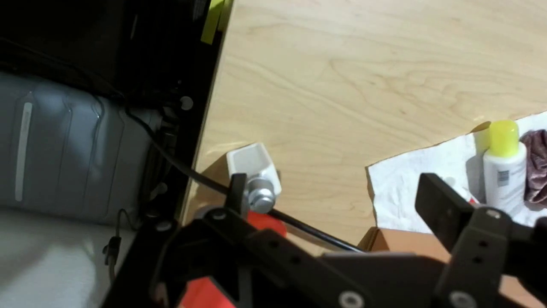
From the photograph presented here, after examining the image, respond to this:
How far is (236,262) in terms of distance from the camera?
97mm

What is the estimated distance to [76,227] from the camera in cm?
86.4

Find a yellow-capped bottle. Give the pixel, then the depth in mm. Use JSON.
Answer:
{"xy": [504, 167], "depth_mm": 286}

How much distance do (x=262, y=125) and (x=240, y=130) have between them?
18 mm

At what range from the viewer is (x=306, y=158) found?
27.1cm

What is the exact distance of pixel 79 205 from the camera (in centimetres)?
80.3

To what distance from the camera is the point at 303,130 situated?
0.261 metres

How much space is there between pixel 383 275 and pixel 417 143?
22.9 centimetres

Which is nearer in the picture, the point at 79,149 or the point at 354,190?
the point at 354,190

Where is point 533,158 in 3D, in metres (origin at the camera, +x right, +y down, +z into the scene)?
(0.250, 0.003, 0.304)

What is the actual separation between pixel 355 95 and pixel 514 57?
0.496 feet

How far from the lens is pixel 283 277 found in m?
0.079

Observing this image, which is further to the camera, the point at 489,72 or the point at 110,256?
the point at 110,256

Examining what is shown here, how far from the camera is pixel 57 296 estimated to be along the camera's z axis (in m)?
0.711

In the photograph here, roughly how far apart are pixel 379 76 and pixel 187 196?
189 mm

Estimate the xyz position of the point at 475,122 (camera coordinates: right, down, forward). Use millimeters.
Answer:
(188, -30, 294)

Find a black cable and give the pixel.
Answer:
(307, 229)

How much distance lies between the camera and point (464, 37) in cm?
26.2

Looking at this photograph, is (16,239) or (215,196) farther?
(16,239)
